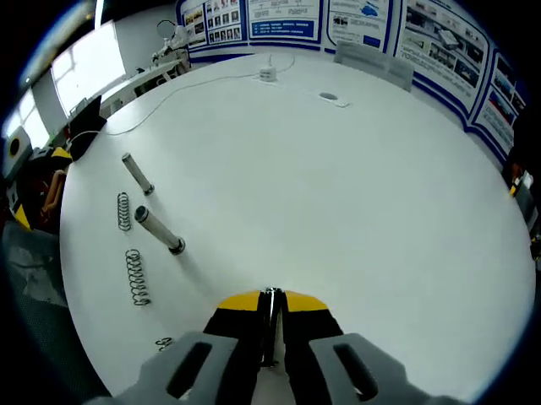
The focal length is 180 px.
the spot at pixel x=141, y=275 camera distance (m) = 0.123
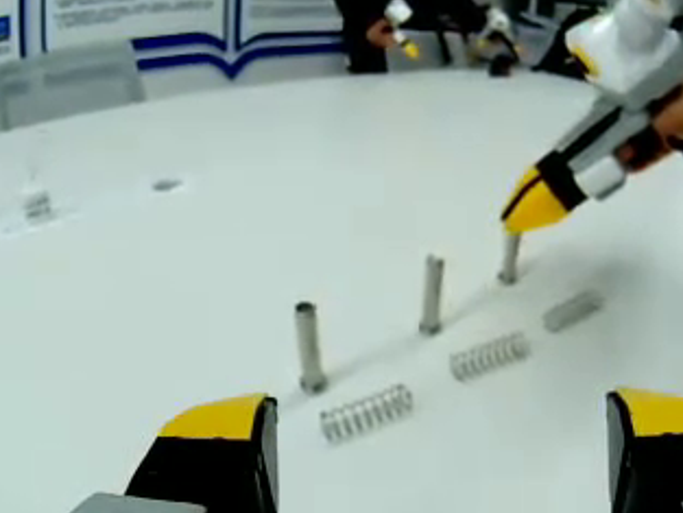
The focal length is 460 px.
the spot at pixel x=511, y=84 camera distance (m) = 1.329
